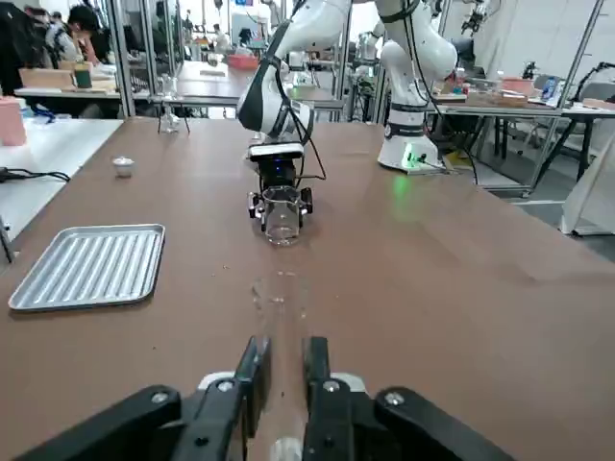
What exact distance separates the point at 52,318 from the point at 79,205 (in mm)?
411

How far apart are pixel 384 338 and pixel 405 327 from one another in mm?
44

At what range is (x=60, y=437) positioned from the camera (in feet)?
0.287

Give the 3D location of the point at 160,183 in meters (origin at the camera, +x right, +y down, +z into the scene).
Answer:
(-0.399, -0.140, 1.001)

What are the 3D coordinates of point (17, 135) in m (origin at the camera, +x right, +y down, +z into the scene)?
(-0.987, -0.339, 1.252)

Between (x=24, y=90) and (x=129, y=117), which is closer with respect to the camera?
(x=129, y=117)

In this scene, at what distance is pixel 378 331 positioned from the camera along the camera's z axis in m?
0.557

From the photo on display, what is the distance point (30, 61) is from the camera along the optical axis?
2582 mm

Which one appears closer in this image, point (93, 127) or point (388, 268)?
point (388, 268)

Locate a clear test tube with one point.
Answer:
[281, 316]

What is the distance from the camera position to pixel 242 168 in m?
1.154

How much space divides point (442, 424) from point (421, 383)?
42.8cm

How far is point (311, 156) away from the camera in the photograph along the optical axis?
1.312m

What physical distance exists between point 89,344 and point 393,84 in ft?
3.520

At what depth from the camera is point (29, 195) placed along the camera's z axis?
0.900 metres

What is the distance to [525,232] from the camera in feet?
2.913

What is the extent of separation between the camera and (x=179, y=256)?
69.6cm

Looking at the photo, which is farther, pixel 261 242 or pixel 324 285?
pixel 261 242
